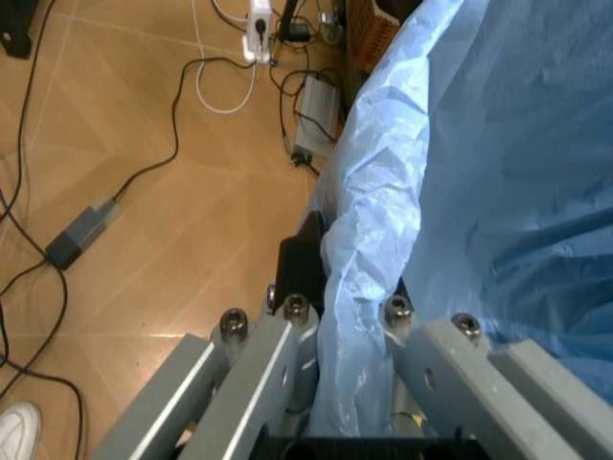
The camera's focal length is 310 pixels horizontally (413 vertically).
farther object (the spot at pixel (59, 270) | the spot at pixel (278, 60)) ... the spot at pixel (278, 60)
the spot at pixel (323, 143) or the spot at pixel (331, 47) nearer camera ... the spot at pixel (323, 143)
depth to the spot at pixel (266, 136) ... 1079mm
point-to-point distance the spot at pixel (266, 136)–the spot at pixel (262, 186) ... 152mm
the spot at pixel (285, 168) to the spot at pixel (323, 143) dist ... 148mm
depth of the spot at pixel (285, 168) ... 1058mm
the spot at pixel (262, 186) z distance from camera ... 1012mm
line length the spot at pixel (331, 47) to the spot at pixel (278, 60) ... 256mm
